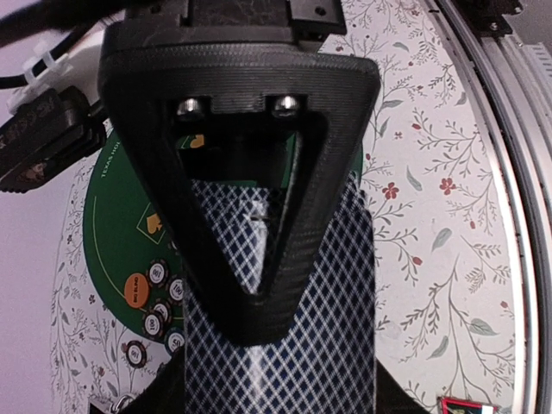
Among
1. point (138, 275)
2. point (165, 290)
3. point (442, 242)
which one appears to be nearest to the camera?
point (442, 242)

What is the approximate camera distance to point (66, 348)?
0.384 m

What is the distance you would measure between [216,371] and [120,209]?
16.86 inches

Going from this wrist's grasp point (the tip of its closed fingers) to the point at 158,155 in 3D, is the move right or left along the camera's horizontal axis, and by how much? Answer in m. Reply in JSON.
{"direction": "left", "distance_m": 0.025}

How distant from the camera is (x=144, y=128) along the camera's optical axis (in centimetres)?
5.6

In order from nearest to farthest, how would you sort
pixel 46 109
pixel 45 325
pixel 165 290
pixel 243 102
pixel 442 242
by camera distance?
pixel 243 102
pixel 46 109
pixel 442 242
pixel 165 290
pixel 45 325

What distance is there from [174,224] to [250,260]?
0.022 metres

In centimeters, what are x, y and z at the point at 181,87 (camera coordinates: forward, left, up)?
(5.5, 1.9, 2.4)

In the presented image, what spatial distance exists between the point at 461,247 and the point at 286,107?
0.268 m

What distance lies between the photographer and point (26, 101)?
8.2 centimetres

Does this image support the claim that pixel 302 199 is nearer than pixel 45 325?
Yes

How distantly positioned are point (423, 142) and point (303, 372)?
301 millimetres

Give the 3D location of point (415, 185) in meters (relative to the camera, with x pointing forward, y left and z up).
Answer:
(0.285, -0.148, 0.019)

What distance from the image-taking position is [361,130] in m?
0.067

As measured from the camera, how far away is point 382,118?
0.323 metres

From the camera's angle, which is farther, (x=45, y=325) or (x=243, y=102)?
(x=45, y=325)

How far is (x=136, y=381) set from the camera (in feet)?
1.047

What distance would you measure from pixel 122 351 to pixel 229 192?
0.395 meters

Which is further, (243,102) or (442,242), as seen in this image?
(442,242)

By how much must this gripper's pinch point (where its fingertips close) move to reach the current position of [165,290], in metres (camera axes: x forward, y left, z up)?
(0.251, 0.138, -0.058)

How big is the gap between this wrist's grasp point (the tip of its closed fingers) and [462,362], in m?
0.234

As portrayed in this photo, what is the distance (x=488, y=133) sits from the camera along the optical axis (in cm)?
27.3

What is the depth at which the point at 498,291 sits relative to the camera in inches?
8.63

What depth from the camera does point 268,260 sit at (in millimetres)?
75

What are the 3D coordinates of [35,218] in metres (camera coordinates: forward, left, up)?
(0.428, 0.448, -0.029)

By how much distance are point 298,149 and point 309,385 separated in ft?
0.195

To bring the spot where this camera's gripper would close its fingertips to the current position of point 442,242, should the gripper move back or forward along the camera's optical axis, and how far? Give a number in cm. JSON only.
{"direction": "forward", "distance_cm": 16.3}
